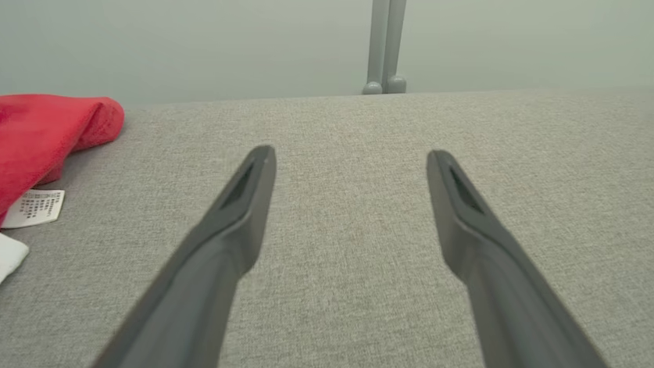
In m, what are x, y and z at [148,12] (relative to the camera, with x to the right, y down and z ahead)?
(-0.274, -0.261, 0.561)

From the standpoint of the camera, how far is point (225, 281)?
75 millimetres

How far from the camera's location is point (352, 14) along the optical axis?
2.021 feet

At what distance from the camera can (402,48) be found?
685mm

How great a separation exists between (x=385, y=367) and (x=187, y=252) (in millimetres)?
128

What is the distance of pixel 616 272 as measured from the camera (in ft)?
0.68

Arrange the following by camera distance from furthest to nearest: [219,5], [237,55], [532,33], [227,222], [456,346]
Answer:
1. [532,33]
2. [237,55]
3. [219,5]
4. [456,346]
5. [227,222]

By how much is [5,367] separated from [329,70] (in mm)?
595

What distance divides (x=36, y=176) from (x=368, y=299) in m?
0.20

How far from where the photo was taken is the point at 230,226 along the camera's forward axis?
0.08 meters

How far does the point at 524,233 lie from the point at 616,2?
2.542 ft

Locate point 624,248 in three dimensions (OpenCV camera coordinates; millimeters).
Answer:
(175, 38, 220)

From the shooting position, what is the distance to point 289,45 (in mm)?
631

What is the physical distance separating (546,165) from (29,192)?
352 millimetres

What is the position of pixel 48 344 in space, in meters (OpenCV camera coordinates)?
(-0.122, 0.070, 0.174)

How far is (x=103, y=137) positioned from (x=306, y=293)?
0.676 feet

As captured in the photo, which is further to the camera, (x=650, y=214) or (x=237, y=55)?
(x=237, y=55)

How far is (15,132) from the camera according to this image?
238mm

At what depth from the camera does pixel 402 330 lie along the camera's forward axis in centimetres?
18.2

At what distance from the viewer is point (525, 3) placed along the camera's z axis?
2.196 feet

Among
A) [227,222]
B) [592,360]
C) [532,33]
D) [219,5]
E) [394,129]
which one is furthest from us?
[532,33]

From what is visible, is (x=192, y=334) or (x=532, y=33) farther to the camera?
(x=532, y=33)
